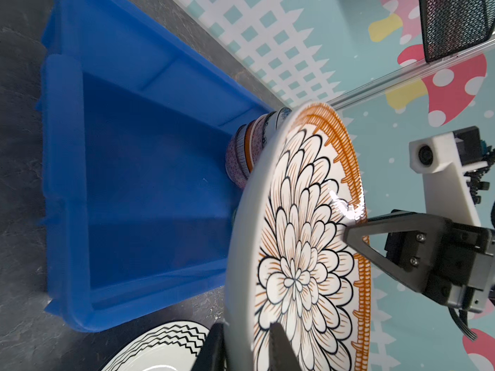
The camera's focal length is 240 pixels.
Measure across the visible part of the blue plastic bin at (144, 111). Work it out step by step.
Real size ≈ 24.1 cm
Opposite edges: (154, 21), (154, 310)
Size in pixels = 310 − 21 = 289 px
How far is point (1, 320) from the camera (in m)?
0.178
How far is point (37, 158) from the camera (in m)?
0.212
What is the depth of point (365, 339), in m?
0.201
